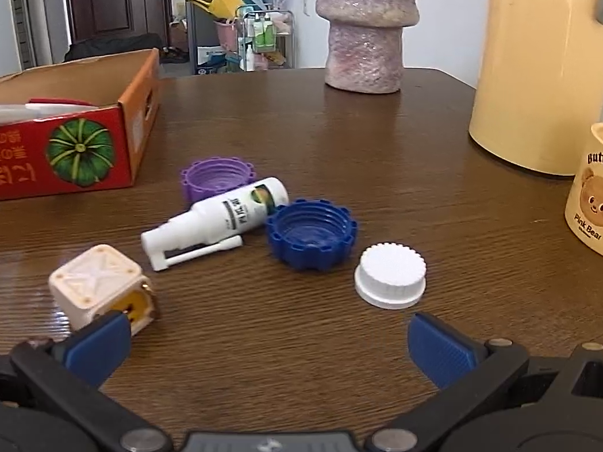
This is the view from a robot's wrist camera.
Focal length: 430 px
If x-coordinates increased from the right edge toward the left edge, would the blue lid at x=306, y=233 have a lower x-coordinate than the purple cap at x=213, y=176? -> yes
Sweeping a sheet leftward across the whole view, which ends up covered first: the small white bottle at x=213, y=223 or the blue lid? -> the blue lid
In a copy of this image mirrored top-to-bottom, is the white ribbed cap at x=389, y=272 to the right or left of the purple cap at x=213, y=176? -> right
Suppose the picture is rotated 270 degrees counterclockwise. Is the red cardboard box at x=92, y=150 then in the bottom or top half? -> top
